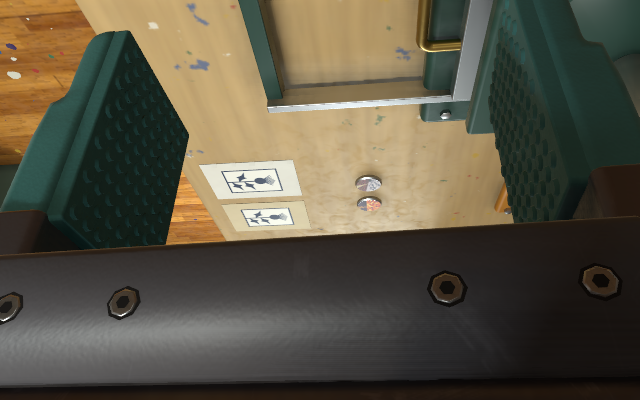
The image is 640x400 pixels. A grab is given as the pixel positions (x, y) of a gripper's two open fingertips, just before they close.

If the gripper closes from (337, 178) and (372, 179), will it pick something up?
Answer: No

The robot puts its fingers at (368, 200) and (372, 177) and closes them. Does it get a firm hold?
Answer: No

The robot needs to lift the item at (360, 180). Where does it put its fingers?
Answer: [[348, 182], [388, 180]]

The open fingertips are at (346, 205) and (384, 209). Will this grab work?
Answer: No

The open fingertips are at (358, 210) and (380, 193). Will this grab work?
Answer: Yes

